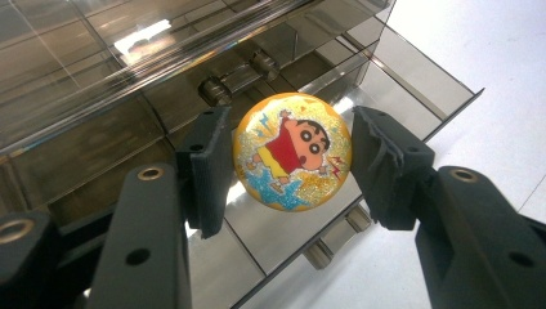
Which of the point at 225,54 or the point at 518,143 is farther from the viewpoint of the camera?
the point at 518,143

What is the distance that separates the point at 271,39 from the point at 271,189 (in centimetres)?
6.9

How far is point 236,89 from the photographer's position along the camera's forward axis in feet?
0.376

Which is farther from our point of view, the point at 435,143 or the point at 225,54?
the point at 435,143

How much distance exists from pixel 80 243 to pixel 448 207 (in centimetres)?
8.8

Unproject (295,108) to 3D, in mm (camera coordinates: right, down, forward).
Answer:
(8, -16, 95)

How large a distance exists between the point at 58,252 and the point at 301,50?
0.413ft

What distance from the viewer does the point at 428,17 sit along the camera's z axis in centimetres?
28.1

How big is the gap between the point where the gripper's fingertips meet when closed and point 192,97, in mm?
42

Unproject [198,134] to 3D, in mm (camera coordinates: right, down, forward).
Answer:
(-22, -6, 84)

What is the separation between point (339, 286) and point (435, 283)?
0.323 ft

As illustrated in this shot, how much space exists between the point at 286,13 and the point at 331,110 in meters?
0.051

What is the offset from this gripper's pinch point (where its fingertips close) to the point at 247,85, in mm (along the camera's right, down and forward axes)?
(-15, -25, 12)

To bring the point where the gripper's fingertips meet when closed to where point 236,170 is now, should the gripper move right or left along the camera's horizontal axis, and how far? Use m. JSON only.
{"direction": "left", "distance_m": 0.017}

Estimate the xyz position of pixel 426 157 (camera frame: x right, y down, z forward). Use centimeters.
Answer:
(4.1, 0.1, 7.4)

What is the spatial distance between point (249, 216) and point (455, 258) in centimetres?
12.8

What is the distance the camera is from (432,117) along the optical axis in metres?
0.216

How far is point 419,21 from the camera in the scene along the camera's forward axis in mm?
277

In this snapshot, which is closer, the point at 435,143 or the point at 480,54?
the point at 435,143

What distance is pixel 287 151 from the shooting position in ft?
0.301

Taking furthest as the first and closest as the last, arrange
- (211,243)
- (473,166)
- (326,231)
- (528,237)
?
(473,166)
(211,243)
(326,231)
(528,237)

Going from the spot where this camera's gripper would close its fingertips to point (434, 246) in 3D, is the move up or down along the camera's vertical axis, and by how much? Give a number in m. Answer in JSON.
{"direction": "down", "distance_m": 0.028}

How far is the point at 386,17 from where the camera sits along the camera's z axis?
174 millimetres

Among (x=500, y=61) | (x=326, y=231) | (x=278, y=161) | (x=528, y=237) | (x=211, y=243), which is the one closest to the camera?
(x=528, y=237)

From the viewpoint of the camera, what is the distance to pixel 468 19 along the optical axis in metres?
0.282

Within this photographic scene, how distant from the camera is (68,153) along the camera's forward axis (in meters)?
0.095

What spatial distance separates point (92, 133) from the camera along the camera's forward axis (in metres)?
0.096
